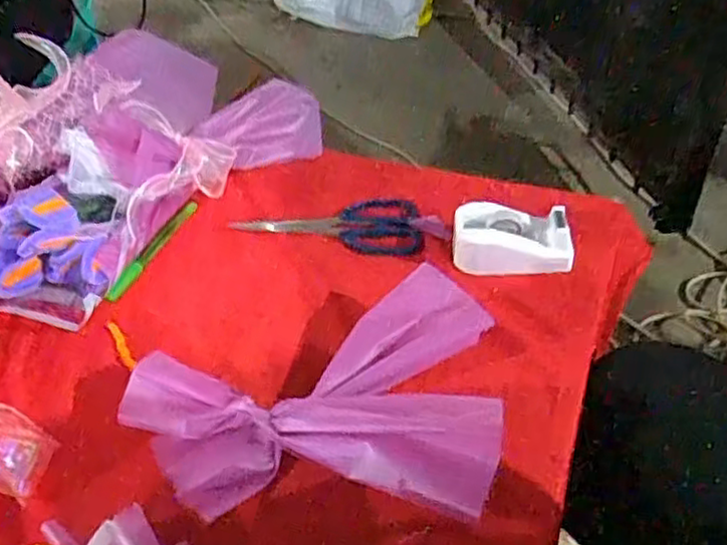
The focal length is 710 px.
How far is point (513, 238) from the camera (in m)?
0.611
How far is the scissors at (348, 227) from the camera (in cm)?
68.1
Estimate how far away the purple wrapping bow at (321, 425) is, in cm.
51.8
